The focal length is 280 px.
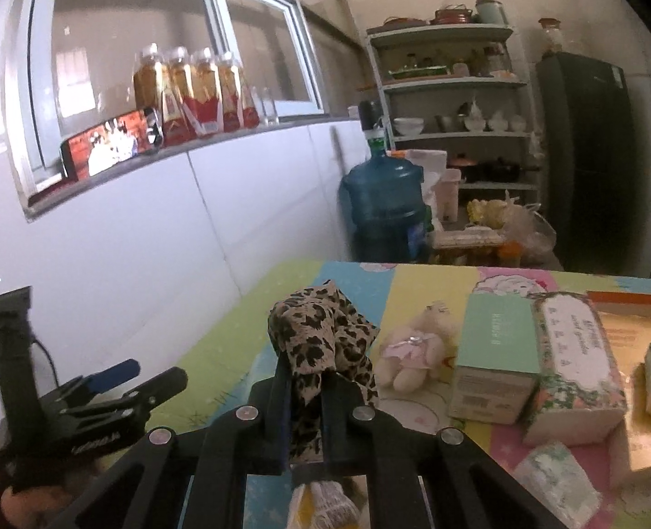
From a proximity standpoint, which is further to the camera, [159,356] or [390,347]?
[159,356]

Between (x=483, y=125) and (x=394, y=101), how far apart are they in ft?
2.263

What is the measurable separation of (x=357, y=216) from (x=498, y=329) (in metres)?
0.812

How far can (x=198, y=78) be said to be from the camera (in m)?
0.374

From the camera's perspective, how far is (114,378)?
0.643ft

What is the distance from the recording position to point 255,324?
1.281 feet

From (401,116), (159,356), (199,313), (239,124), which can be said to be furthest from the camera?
(401,116)

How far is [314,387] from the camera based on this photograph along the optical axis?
0.089 metres

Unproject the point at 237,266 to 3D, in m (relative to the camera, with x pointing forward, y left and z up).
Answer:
(0.488, 0.156, -0.003)

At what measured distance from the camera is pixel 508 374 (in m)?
0.152

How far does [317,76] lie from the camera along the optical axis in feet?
3.220

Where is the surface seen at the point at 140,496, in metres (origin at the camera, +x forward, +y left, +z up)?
(0.034, 0.038, -0.048)

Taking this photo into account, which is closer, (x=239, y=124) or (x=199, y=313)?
(x=199, y=313)

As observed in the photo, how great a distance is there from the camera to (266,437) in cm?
6.6

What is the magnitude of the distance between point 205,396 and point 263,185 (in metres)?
0.422

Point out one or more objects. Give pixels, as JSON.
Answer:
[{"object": "leopard cloth", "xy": [323, 337]}]

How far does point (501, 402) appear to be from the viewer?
0.163 metres

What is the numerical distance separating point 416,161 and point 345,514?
1.249 metres
